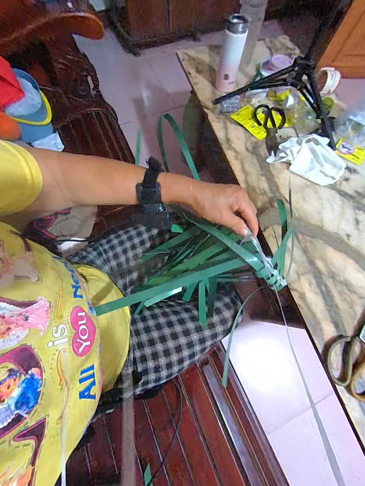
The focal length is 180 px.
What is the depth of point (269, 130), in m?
0.578
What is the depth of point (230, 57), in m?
0.549
